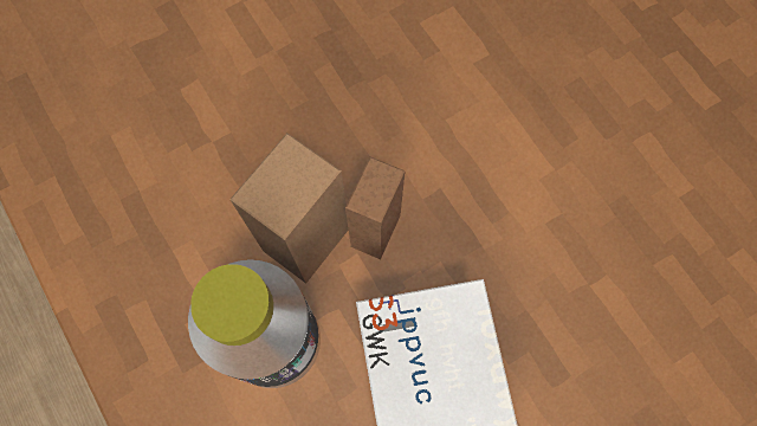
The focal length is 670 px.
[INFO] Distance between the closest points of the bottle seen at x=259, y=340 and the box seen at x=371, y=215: 41 mm
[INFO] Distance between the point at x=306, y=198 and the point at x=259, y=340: 65 mm
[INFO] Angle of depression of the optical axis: 72 deg
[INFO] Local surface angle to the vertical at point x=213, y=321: 90 deg
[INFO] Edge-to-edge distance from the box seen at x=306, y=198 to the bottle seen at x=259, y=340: 10 mm
